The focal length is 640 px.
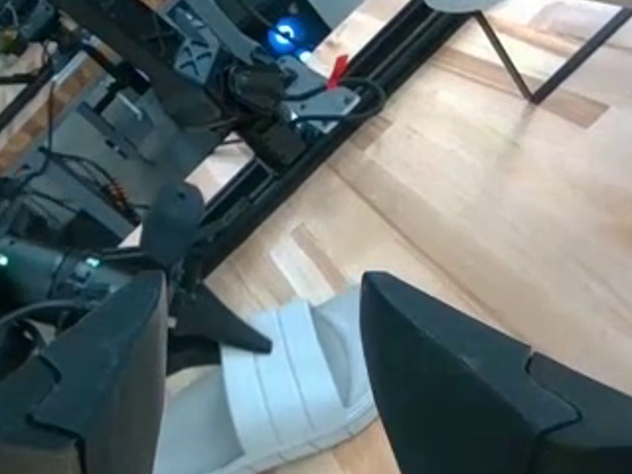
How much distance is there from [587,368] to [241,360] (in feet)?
0.703

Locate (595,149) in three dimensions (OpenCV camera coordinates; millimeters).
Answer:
(191, -62, 475)

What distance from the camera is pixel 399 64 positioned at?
2.114 feet

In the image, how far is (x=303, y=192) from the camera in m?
0.647

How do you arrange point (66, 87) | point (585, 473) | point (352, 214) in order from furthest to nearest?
point (66, 87) > point (352, 214) > point (585, 473)

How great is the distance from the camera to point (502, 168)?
1.683 feet

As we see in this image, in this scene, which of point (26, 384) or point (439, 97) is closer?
point (26, 384)

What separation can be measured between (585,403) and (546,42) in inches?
21.68

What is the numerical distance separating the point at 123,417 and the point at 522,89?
518mm

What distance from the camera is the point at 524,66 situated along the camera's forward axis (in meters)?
0.562

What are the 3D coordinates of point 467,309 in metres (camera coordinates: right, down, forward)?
(0.100, 0.048, 0.462)

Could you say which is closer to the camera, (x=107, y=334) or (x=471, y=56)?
(x=107, y=334)

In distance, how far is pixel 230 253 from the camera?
2.161 feet

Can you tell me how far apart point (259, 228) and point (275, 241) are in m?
0.036

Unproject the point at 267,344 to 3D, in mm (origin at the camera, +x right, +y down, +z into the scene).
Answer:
(-36, 76, 464)

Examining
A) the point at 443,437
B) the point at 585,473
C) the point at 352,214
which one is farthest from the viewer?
the point at 352,214

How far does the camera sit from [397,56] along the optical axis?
2.130 ft

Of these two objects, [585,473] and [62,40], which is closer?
[585,473]

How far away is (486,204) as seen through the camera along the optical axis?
0.502m

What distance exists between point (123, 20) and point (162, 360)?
1.555 feet

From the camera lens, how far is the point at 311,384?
17.54 inches

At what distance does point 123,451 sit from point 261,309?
516 millimetres

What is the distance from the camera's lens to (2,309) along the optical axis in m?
0.416
